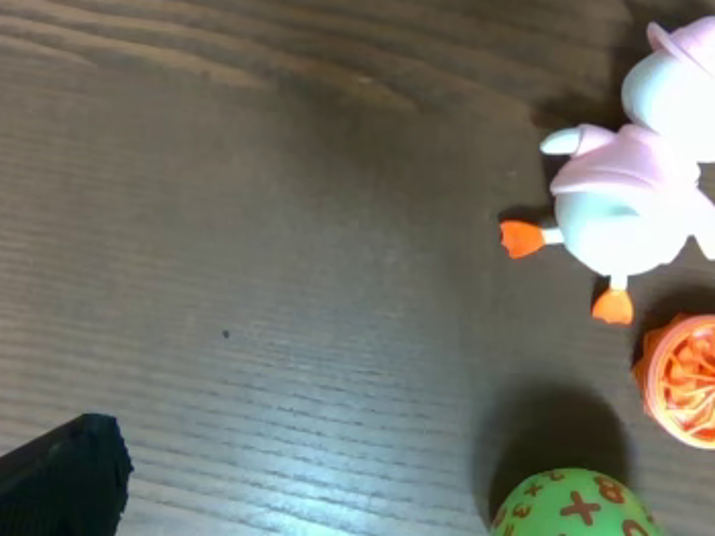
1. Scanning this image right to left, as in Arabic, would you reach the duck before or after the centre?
before
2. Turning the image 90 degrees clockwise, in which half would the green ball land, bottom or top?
bottom
